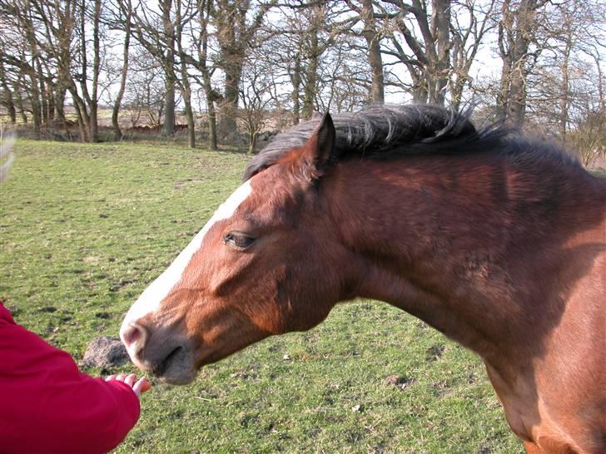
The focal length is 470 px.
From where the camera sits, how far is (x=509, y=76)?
1455cm

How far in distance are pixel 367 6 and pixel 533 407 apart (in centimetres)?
1930

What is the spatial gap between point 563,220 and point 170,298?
5.64 feet

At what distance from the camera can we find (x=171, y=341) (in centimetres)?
210

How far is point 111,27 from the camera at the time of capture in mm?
25031

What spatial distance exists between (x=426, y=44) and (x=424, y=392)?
1864cm

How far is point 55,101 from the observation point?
25016 millimetres

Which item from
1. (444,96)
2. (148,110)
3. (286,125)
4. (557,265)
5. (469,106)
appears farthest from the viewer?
(148,110)

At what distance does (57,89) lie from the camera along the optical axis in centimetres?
2436

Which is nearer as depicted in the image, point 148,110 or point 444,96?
point 444,96

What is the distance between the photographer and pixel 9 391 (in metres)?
1.44

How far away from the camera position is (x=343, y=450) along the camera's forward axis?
3.41m

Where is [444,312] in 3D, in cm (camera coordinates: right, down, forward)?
(63, 38, 210)

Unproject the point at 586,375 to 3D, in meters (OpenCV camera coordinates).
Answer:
(1.08, 0.57, 1.80)

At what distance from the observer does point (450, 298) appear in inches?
80.0

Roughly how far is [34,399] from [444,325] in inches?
63.6

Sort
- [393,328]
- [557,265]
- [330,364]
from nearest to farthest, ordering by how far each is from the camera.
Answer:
[557,265] < [330,364] < [393,328]

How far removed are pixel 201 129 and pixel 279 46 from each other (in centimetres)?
928

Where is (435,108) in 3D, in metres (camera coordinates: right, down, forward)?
(0.62, -0.55, 2.20)

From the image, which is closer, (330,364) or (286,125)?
(330,364)

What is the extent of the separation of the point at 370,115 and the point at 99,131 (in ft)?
92.0

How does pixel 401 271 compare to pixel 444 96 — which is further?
pixel 444 96

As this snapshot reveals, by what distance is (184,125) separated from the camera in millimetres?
30219
